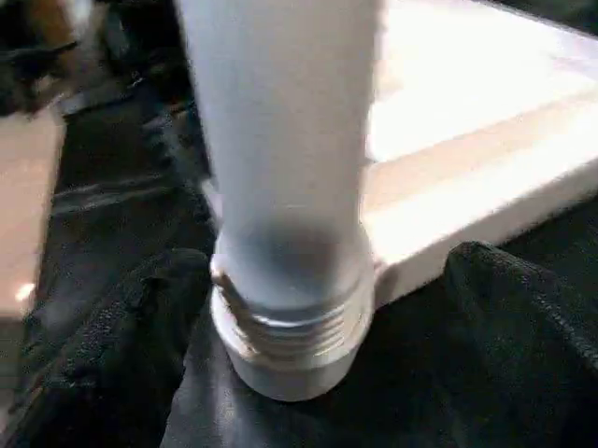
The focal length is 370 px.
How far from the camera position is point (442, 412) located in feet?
0.456

